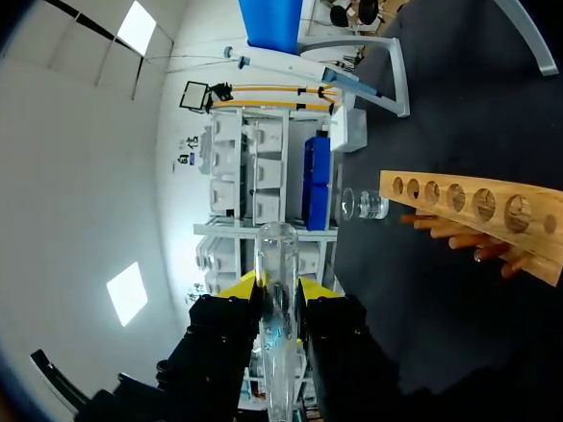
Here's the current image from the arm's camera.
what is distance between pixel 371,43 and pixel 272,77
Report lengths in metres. The distance is about 2.24 m.
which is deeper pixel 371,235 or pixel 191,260 It's pixel 191,260.
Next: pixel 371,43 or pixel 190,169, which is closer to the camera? Pixel 371,43 is in front.
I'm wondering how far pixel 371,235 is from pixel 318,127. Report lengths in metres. Somewhere around 2.03 m.
